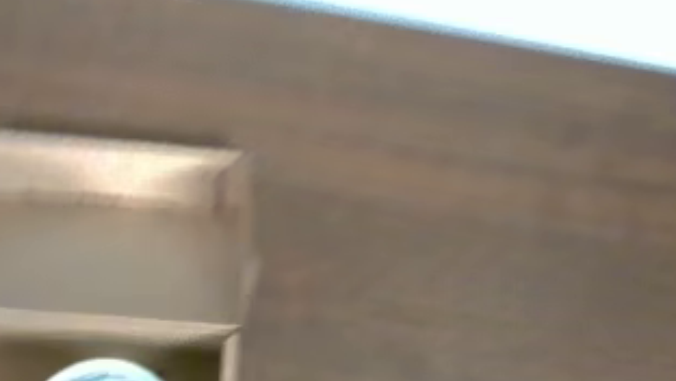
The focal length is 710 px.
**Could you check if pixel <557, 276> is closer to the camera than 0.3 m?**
No

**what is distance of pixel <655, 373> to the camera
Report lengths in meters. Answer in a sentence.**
Looking through the camera, pixel <655, 373> is about 0.507 m away.

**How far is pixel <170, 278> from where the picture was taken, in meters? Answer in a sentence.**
From the viewpoint of this photo, pixel <170, 278> is 0.396 m away.

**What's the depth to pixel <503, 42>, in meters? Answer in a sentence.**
The scene depth at pixel <503, 42> is 0.580 m.

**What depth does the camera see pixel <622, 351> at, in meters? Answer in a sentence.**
The camera's distance to pixel <622, 351> comes out to 0.508 m.

